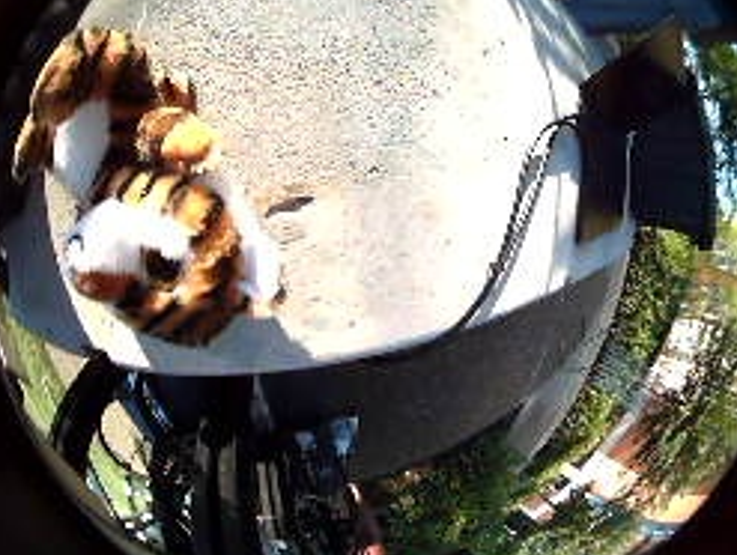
**From this vantage point, how far off is pixel column 568, row 267, in cm? A rough figure will do.**
28

**Not the pixel distance, the real one: how far is pixel column 401, row 255 from pixel column 544, row 311, in cm? A rough figure will do.**
157

**Check whether the distance from the camera to pixel column 401, row 255 is below 20 cm. (yes/no)**
Yes

